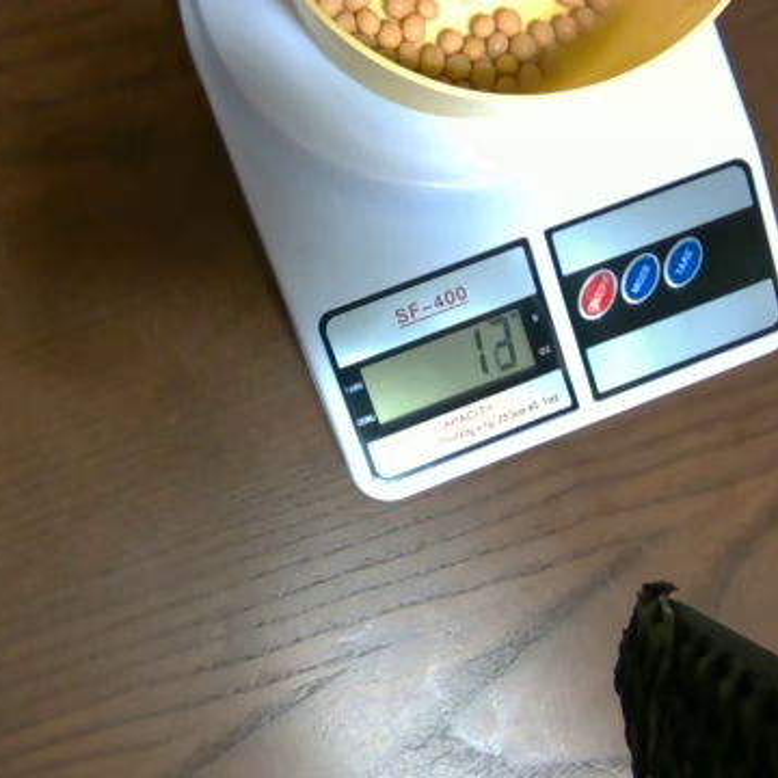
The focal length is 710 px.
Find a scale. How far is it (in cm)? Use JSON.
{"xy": [528, 260], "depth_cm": 21.0}
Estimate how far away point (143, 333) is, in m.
0.225
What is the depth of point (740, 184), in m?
0.213
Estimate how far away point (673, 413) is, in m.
0.235
